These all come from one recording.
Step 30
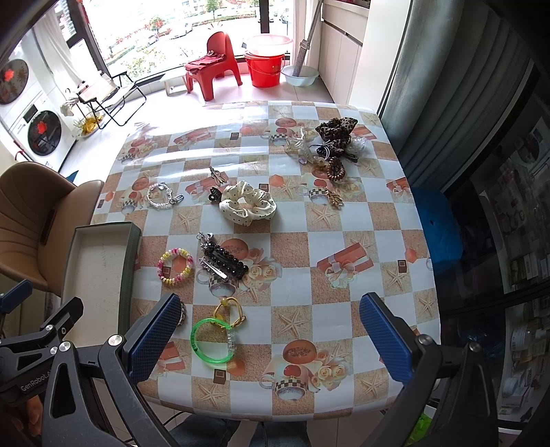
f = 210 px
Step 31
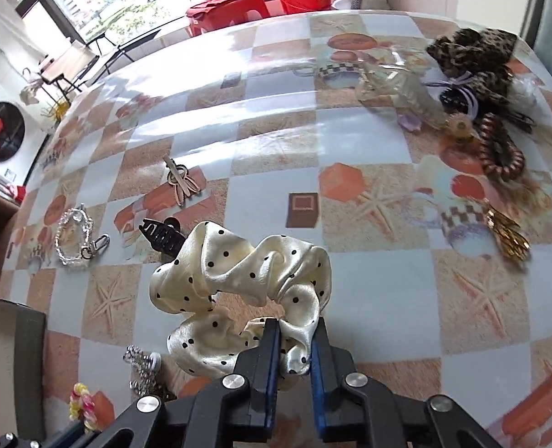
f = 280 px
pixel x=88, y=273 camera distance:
0.205 m
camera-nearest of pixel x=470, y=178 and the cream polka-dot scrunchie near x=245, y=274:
the cream polka-dot scrunchie near x=245, y=274
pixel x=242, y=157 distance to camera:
0.213 m
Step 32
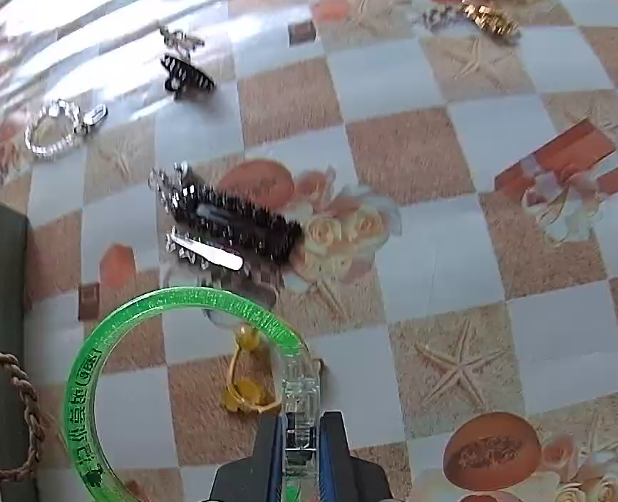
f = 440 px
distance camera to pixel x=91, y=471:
0.125 m
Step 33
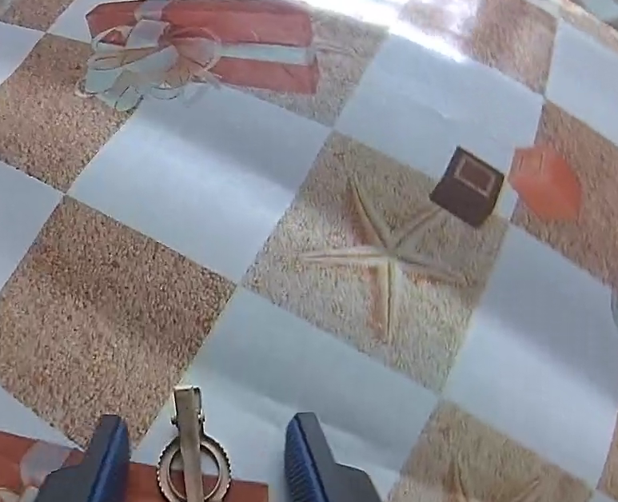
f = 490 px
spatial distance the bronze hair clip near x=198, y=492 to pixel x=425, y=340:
0.076 m
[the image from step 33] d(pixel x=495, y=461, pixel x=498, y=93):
0.130 m
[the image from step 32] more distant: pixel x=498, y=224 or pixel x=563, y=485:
pixel x=498, y=224
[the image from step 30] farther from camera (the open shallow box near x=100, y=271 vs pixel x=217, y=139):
pixel x=217, y=139
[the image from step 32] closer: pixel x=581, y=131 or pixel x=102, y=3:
pixel x=581, y=131
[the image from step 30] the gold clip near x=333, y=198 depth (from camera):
0.398 m
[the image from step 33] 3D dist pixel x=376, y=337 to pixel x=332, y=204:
0.043 m
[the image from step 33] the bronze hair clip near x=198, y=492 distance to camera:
0.114 m
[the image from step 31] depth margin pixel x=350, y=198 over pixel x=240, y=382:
0.104 m
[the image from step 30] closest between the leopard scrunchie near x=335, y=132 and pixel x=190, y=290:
pixel x=190, y=290
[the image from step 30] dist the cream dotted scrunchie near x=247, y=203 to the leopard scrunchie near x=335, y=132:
0.256 m
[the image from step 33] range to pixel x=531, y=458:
0.127 m
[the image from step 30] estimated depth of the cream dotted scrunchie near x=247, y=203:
0.397 m
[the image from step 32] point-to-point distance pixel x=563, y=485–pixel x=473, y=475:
0.053 m
